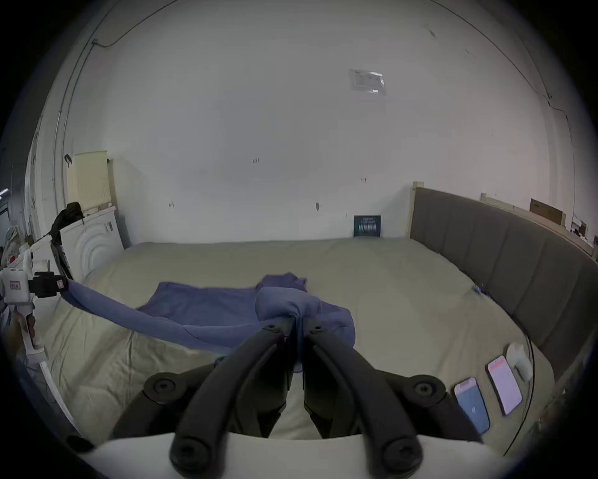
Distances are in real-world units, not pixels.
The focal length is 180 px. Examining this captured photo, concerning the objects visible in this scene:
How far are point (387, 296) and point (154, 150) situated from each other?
1.530m

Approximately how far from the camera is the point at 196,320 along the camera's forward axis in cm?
40.7

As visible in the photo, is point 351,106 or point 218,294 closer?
point 218,294

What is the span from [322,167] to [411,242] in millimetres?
638

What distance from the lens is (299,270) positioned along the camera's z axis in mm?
675

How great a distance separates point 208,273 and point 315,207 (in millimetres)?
664

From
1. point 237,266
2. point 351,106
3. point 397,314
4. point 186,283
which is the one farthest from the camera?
point 351,106

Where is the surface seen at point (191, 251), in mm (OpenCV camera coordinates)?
(-623, 66, 902)

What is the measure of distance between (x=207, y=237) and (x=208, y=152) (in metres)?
0.540

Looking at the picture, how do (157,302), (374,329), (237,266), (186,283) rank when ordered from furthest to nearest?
1. (237,266)
2. (186,283)
3. (157,302)
4. (374,329)

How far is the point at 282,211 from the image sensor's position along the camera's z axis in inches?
39.88

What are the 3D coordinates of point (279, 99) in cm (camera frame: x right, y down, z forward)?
(-10.8, -78.3, 78.2)

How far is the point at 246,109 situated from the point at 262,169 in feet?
1.251

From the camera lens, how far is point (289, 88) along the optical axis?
2.485ft

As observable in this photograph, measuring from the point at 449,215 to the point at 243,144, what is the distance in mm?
1105

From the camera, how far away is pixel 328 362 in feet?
0.204

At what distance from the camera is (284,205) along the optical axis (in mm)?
1000

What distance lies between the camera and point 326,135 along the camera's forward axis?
0.861 metres

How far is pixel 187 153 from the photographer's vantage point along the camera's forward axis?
34.41 inches

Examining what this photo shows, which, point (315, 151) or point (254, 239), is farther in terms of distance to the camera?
point (254, 239)

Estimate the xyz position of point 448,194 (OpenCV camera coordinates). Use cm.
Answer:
(68.1, -20.6, 60.0)

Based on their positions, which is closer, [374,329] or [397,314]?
[374,329]

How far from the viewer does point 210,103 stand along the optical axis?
2.512 feet
